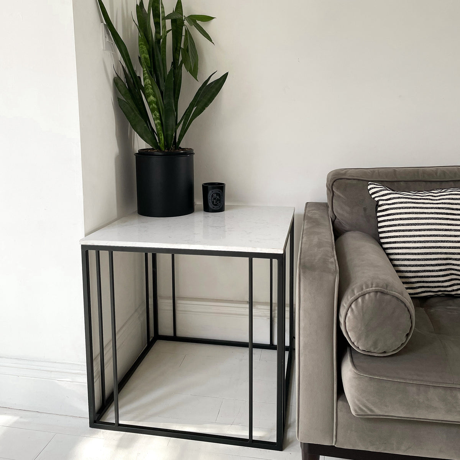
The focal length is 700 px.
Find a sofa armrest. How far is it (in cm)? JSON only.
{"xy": [316, 328], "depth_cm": 163.9}
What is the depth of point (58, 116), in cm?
185.5
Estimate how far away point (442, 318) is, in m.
1.75
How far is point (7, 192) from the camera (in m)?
1.92
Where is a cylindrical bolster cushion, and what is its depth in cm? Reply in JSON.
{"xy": [371, 297], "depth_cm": 156.6}
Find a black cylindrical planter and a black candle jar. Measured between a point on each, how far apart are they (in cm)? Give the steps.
Black cylindrical planter: at (165, 182), depth ≈ 206.1 cm
Black candle jar: at (214, 197), depth ≈ 214.4 cm
Offset in the image plane ≈ 14.8 cm
Depth offset = 214.4 − 206.1 = 8.3 cm
Straight-line distance = √(offset in the image plane² + depth offset²) = √(14.8² + 8.3²) = 17.0 cm
